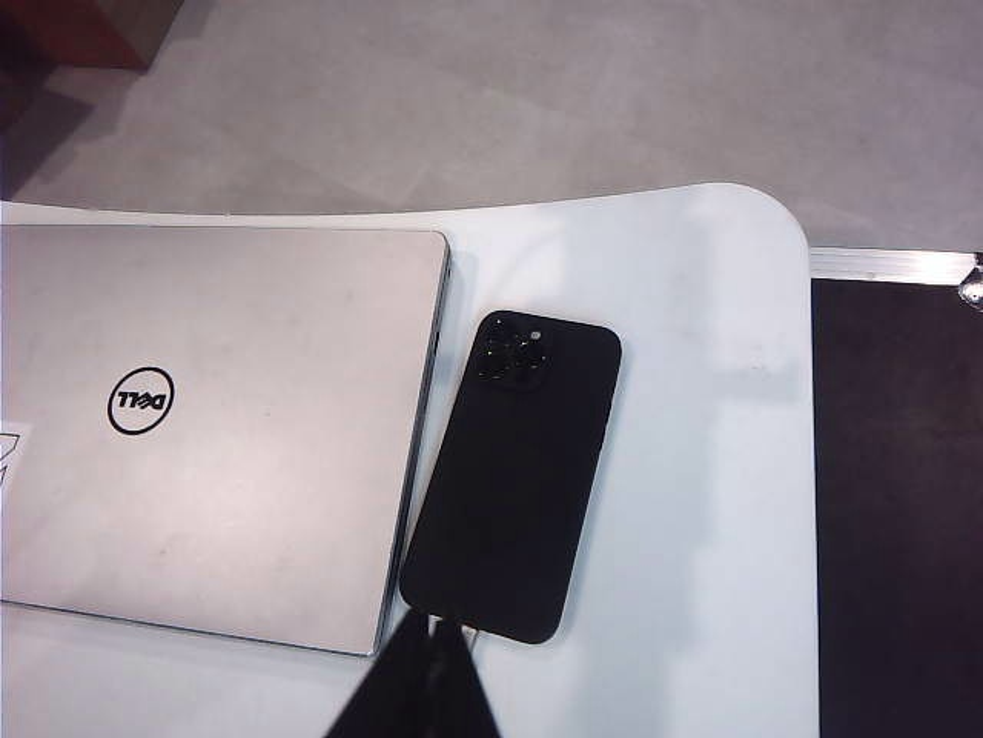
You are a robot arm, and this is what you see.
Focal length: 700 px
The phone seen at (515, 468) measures 79 millimeters across.
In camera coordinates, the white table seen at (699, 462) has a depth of 349 millimeters.
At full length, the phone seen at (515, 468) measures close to 164 millimeters.
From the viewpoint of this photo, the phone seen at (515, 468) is 346 millimeters away.
